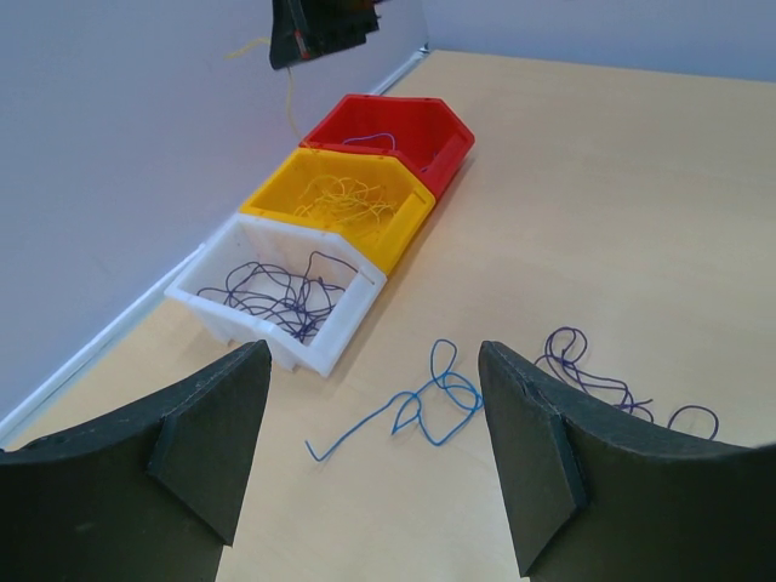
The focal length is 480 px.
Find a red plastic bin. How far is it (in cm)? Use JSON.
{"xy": [414, 130], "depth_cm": 61.2}
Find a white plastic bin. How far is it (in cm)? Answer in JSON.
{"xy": [246, 239], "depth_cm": 52.7}
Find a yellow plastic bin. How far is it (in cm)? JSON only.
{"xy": [367, 199], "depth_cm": 57.9}
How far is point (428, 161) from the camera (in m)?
0.635
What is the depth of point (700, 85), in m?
0.611
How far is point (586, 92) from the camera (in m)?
0.659
